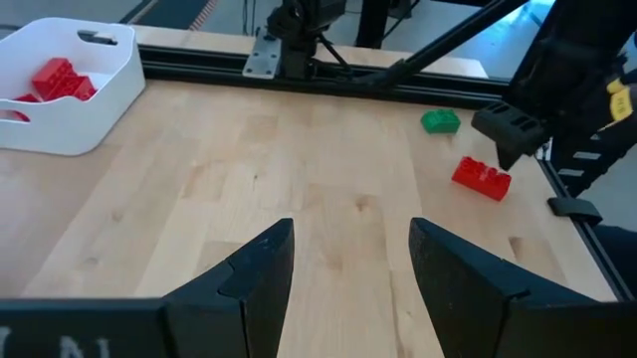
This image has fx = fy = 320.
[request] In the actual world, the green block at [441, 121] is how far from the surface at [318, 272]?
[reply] 29.3 centimeters
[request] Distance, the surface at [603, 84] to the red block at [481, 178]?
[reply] 14.9 centimeters
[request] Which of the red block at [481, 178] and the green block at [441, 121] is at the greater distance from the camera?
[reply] the green block
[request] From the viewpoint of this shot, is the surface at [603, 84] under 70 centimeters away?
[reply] yes
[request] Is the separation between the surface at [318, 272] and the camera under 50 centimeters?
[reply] yes
